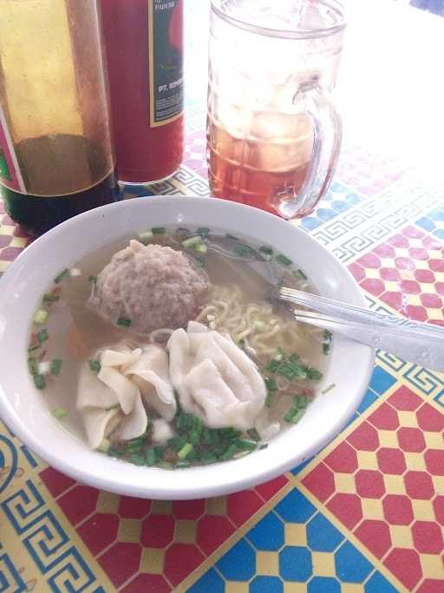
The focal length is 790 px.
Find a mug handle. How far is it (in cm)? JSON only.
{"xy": [319, 152], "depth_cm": 43.5}
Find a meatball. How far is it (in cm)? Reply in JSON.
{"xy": [148, 288], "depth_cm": 41.6}
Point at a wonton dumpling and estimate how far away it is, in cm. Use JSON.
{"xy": [125, 392], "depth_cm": 38.5}
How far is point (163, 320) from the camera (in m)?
0.418
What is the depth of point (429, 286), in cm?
47.6
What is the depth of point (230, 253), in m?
0.466
